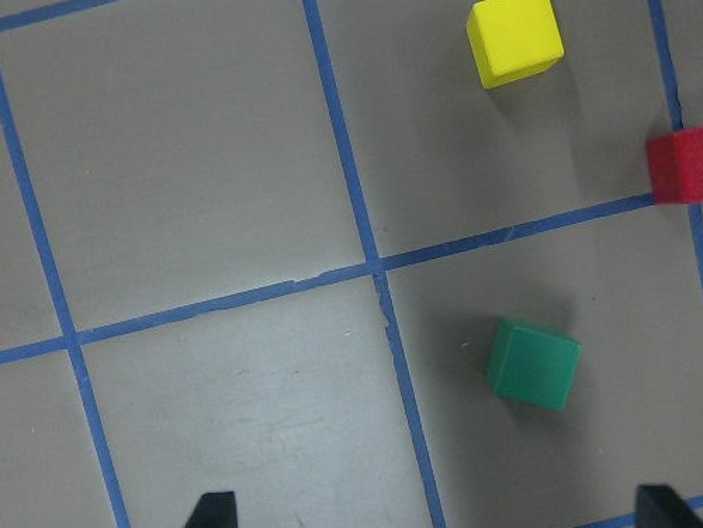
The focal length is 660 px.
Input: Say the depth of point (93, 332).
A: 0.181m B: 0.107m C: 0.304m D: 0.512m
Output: D
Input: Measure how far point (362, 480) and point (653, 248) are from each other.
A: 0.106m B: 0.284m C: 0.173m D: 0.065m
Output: B
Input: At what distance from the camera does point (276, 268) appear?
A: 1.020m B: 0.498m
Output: B
